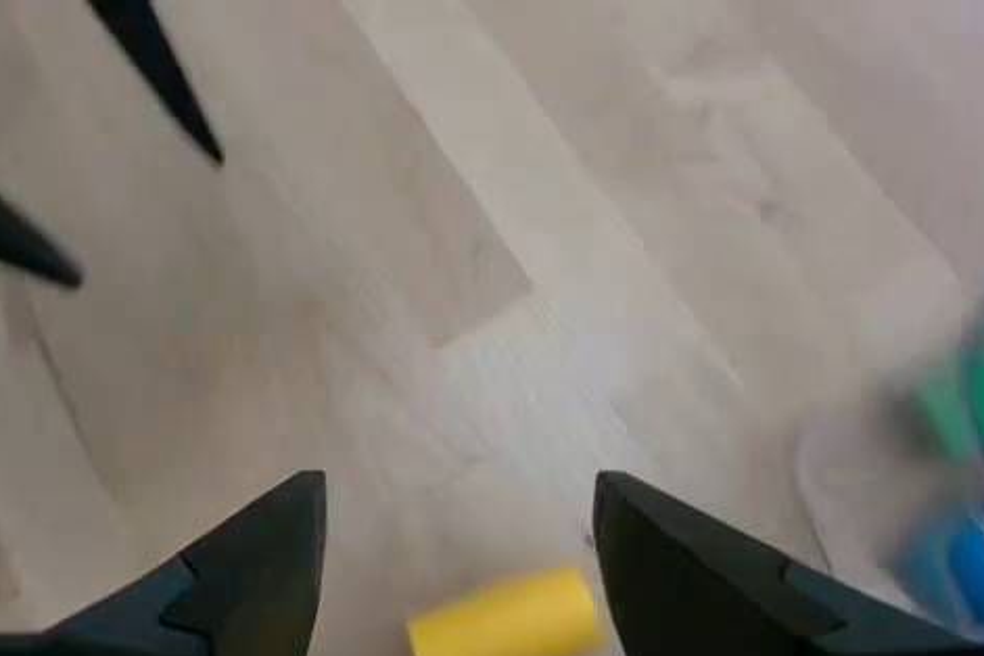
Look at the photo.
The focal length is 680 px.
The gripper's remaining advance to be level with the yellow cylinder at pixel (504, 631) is 81 millimetres.
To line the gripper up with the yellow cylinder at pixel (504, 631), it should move 23 millimetres to the right and 97 millimetres down.
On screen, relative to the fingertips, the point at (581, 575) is lower.
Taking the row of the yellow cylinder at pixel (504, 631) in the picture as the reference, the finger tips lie above it.
